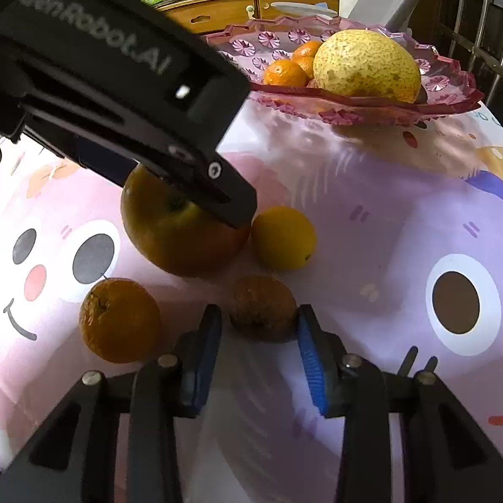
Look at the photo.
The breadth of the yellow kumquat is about three centimetres.
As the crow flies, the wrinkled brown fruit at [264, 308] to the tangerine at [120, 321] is seven centimetres.
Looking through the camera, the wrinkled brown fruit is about eleven centimetres away.
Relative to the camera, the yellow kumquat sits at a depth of twelve centimetres.
